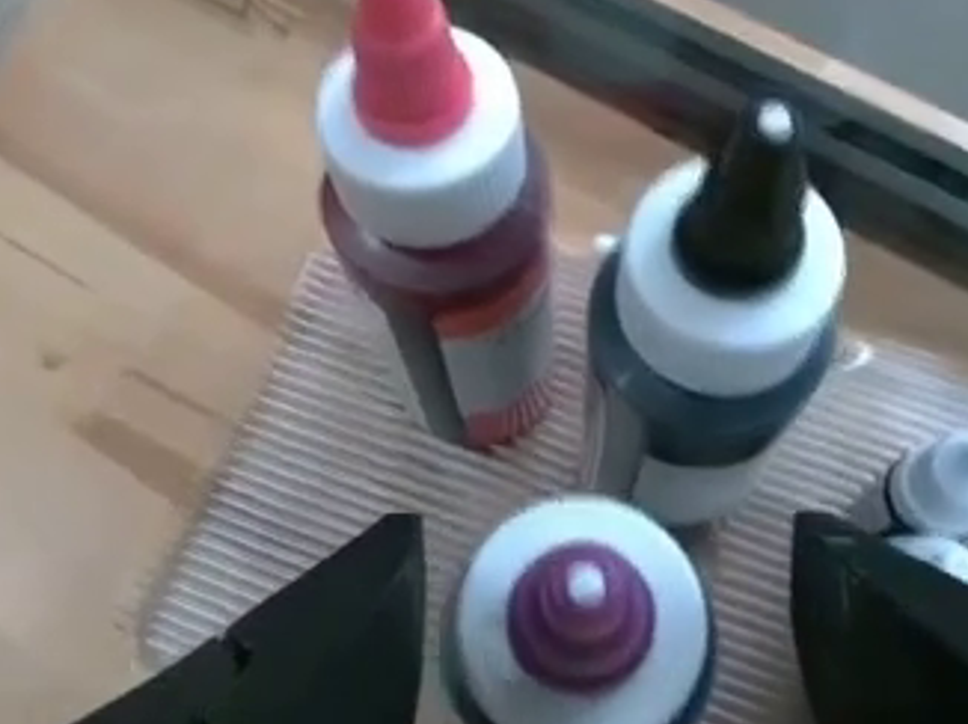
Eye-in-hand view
Q1. Is it a move to the right to line the TCP up with the red-topped bottle at (423, 203)? (Y/N)
A1. N.

Q2. What's the approach distance from the fingertips to the red-topped bottle at (423, 203), in millimeters?
A2. 29

